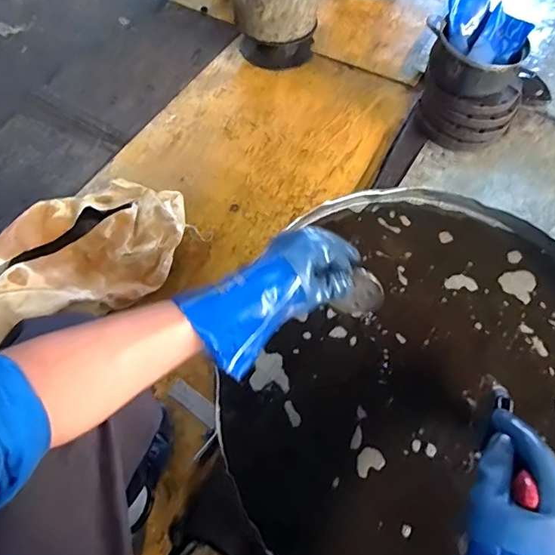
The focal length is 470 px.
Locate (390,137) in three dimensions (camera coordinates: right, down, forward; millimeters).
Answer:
(342, -428, 1363)

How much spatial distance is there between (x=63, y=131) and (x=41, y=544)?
1.171 meters

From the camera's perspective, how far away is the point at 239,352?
46.9cm

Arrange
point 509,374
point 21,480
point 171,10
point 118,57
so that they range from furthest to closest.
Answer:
1. point 171,10
2. point 118,57
3. point 509,374
4. point 21,480

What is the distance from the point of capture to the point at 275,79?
1.468m

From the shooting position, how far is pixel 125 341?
0.448 metres

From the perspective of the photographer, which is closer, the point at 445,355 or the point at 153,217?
the point at 445,355

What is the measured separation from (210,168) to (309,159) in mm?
283

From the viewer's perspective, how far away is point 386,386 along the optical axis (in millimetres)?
634

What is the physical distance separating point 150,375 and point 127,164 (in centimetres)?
95.0

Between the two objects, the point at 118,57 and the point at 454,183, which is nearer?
the point at 454,183

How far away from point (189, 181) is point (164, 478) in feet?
2.348

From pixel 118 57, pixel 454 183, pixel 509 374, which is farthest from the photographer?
pixel 118 57

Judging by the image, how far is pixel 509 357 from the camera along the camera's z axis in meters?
0.653

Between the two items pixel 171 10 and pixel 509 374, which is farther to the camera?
pixel 171 10

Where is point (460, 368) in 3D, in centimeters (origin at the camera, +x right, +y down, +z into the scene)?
(24.6, 11.7, 64.4)

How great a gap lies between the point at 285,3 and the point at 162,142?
0.547 metres

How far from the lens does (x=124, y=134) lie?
132.6 centimetres

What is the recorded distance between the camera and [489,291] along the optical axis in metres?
0.696

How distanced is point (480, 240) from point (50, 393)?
62.8 centimetres

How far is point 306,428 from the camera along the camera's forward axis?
2.004ft

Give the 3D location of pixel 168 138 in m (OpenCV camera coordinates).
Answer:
(-0.320, -0.413, 1.340)

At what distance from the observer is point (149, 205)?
1066mm
